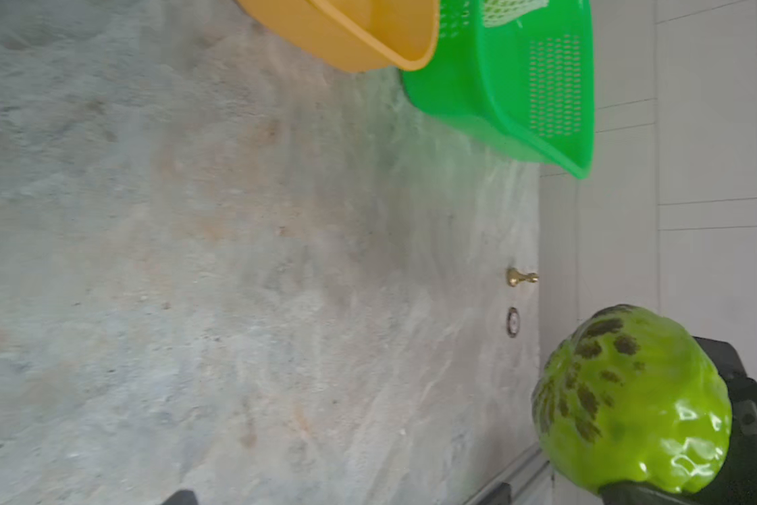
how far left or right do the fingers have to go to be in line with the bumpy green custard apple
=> About 8.0 cm right, I think.
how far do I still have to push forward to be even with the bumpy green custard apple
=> Around 6.0 cm forward.
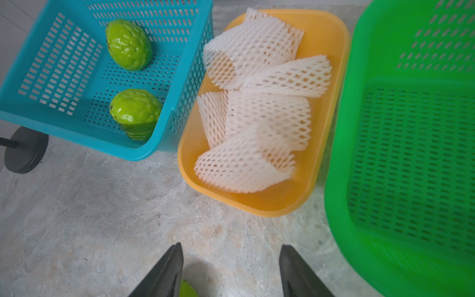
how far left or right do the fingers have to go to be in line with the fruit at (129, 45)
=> About 18.4 cm left, I think.
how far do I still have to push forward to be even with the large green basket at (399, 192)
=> Around 9.6 cm forward.
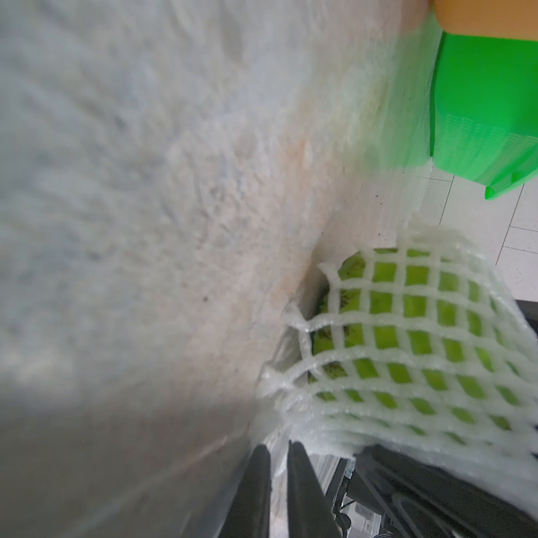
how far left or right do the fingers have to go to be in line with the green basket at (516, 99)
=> About 15.8 cm right, I think.
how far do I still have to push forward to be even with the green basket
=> Around 17.0 cm forward.
